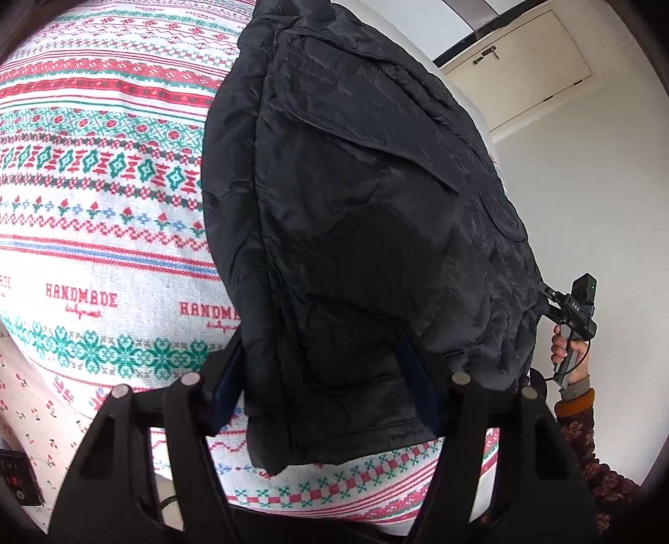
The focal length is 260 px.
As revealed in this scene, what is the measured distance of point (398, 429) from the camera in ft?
0.388

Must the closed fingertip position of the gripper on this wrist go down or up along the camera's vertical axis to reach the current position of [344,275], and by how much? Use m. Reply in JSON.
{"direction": "up", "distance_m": 0.031}

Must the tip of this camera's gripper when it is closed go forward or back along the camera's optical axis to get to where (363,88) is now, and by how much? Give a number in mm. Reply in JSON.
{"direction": "forward", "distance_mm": 75}

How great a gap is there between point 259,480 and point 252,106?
0.709ft

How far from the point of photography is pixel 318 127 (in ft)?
0.486

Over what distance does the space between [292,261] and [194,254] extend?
0.163ft

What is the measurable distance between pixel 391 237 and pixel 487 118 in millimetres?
3052

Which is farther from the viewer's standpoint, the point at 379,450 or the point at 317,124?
the point at 317,124

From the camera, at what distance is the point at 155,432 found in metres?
0.079

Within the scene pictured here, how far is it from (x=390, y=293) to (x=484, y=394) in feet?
0.262

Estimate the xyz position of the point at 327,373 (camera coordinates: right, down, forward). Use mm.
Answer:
(1, 48, 111)

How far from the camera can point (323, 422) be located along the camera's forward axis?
0.105 m

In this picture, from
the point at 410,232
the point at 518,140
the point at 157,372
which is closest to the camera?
the point at 157,372

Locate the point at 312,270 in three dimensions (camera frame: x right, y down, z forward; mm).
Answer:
(-6, 1, 122)

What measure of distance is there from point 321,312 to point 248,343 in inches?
1.41

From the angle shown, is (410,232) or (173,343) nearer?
(173,343)

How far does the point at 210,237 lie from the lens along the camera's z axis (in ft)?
0.378

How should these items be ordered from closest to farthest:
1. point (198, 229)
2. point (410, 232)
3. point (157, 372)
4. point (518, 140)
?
point (157, 372)
point (198, 229)
point (410, 232)
point (518, 140)

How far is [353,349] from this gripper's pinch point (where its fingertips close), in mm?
20

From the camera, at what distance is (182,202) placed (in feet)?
0.390

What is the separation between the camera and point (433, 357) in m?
0.087

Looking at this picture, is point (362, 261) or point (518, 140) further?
point (518, 140)

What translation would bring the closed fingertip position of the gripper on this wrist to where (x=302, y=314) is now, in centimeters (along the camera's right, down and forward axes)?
(-1.0, -1.4, -1.6)

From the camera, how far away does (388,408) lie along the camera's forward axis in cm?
11.8

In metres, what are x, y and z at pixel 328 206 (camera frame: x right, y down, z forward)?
(0.002, -0.033, 0.136)

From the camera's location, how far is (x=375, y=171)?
159mm

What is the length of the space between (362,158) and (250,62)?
0.119m
